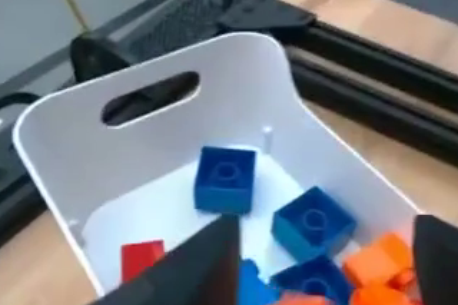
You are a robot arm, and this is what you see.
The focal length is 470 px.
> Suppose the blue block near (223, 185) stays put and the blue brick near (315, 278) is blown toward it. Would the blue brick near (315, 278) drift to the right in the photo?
No
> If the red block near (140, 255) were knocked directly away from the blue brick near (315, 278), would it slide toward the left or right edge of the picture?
Left
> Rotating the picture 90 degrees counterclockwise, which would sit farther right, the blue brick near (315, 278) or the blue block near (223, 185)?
The blue brick
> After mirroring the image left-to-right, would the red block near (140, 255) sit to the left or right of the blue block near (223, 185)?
Right
